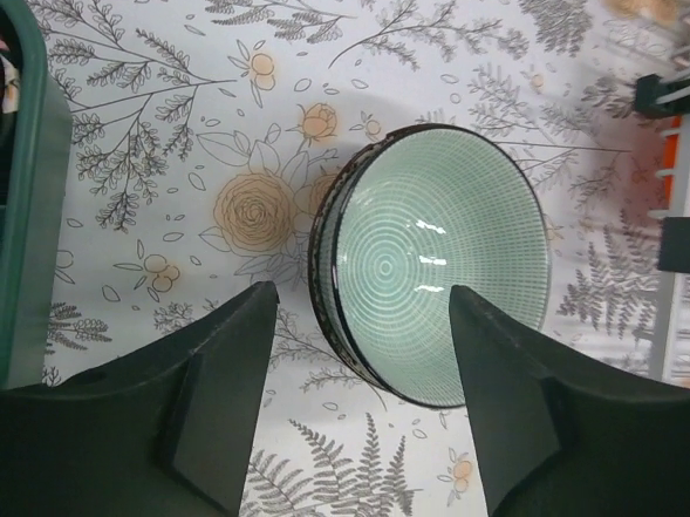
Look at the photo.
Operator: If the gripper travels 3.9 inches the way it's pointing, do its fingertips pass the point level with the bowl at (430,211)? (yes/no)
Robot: Yes
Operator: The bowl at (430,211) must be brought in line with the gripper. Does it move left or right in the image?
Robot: Left
